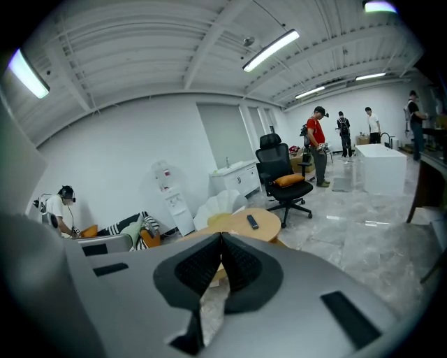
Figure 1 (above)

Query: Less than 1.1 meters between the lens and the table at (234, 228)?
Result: Yep.
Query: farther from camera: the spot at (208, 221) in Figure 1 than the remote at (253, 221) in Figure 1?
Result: Yep.
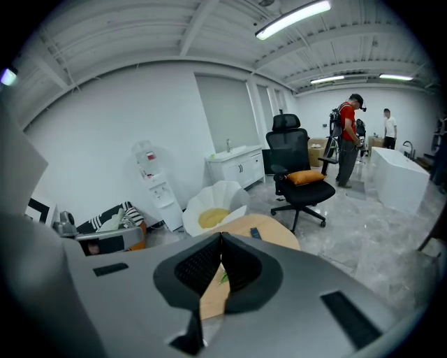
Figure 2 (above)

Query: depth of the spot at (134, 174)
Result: 1.23 meters.
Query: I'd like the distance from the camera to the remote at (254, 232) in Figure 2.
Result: 0.57 meters.
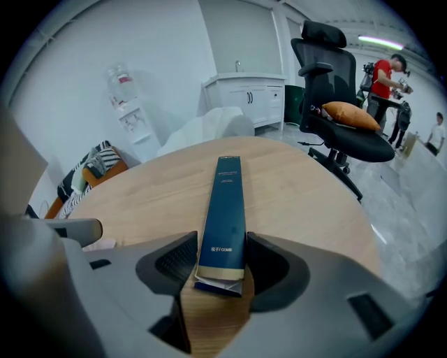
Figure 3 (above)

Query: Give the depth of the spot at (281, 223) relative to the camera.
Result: 0.11 meters.
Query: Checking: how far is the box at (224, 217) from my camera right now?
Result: 0.10 meters.
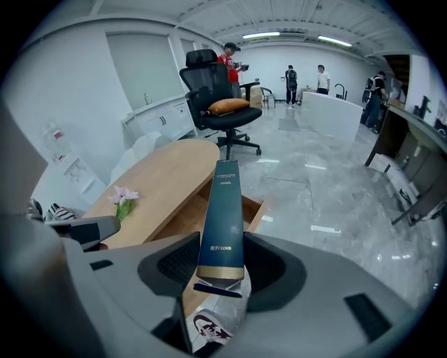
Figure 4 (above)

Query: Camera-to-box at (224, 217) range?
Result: 0.10 meters.
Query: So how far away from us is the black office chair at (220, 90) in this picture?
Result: 0.89 meters.
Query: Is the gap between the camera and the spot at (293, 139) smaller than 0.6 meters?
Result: Nope.
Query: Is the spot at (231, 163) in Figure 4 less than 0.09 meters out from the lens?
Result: Nope.
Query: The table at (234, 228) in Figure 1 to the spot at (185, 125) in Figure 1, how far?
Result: 2.01 meters.
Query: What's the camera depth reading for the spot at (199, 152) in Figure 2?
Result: 1.71 meters.
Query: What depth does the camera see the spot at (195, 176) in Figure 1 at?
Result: 2.02 meters.
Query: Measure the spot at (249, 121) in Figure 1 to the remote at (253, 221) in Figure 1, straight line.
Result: 3.04 meters.
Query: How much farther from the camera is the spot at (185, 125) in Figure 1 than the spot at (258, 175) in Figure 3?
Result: 1.69 meters.
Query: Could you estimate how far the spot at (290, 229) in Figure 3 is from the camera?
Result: 0.10 meters.
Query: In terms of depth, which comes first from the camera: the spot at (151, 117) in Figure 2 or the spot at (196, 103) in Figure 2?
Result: The spot at (151, 117) in Figure 2.
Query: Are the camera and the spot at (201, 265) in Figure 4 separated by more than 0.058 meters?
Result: Yep.
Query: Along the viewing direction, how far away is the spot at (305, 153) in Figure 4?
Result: 0.93 meters.
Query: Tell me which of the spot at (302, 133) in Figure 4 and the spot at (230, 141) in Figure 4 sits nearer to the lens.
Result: The spot at (230, 141) in Figure 4.
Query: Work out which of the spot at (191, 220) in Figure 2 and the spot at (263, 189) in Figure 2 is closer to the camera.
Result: The spot at (191, 220) in Figure 2.
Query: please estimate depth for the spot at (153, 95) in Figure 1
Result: 1.48 meters.
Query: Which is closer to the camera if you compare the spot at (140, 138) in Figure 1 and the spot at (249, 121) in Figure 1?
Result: The spot at (140, 138) in Figure 1.
